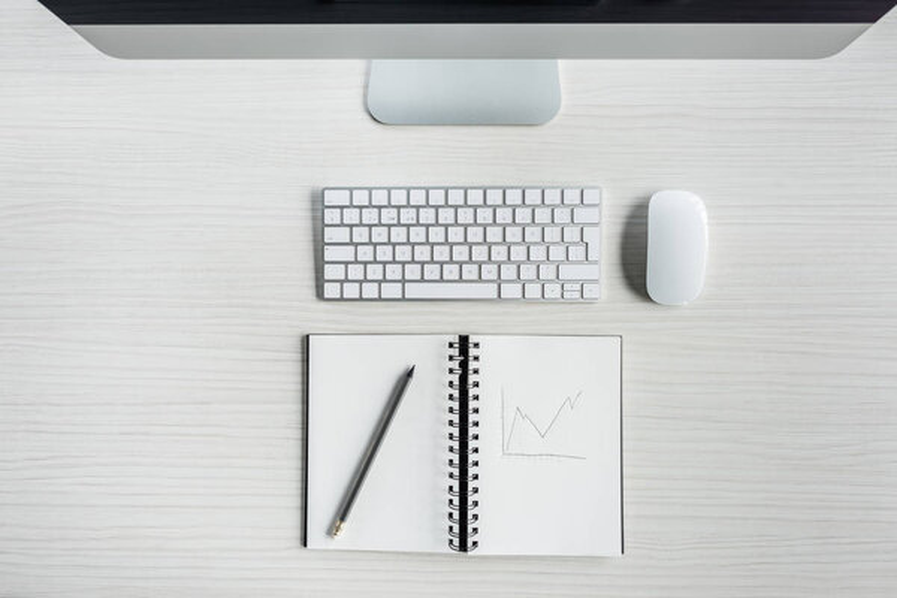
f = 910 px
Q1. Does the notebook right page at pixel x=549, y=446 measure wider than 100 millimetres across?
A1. Yes.

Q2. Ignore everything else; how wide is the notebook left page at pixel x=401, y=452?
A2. 137 millimetres.

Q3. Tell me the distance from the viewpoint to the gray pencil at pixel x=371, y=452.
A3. 907 millimetres.

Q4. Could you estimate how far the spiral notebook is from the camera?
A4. 908 millimetres.

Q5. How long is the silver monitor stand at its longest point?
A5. 188 millimetres.

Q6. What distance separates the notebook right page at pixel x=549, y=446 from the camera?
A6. 908 millimetres.

